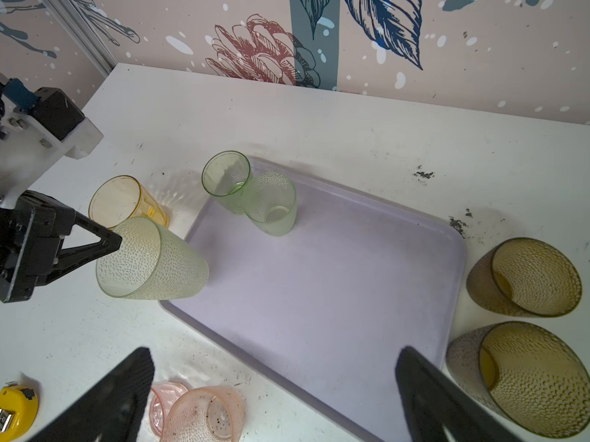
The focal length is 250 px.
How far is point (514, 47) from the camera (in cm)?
34.9
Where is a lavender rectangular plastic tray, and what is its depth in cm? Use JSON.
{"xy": [316, 301], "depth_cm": 34.2}
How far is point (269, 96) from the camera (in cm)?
51.6
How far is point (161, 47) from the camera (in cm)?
58.9
